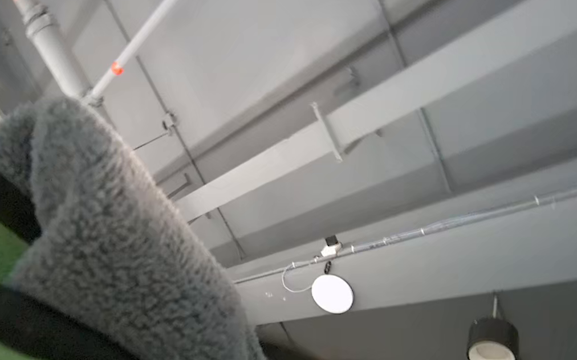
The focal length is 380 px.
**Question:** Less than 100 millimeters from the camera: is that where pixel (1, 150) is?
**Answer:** yep

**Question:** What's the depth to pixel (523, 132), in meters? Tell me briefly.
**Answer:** From where the picture was taken, pixel (523, 132) is about 1.961 meters away.

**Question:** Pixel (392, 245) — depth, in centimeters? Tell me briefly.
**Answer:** Pixel (392, 245) has a depth from the camera of 196.1 centimeters.

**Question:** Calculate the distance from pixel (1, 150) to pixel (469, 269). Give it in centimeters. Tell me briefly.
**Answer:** The segment joining pixel (1, 150) and pixel (469, 269) has a length of 202.7 centimeters.

